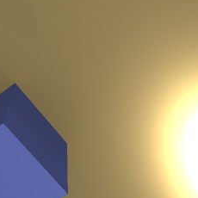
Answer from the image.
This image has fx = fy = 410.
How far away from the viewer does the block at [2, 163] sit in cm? 10.9 centimeters
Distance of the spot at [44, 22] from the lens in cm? 12.3 centimeters
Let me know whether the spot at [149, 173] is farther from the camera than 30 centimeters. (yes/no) no
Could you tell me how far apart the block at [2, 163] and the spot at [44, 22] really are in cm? 4.4 centimeters
